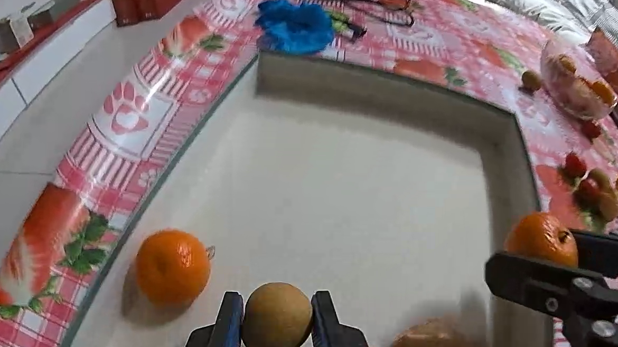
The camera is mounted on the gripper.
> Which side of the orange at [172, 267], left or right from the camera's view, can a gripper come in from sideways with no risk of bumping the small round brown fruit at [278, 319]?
Left.
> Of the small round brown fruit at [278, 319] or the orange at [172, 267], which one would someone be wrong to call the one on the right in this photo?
The orange.
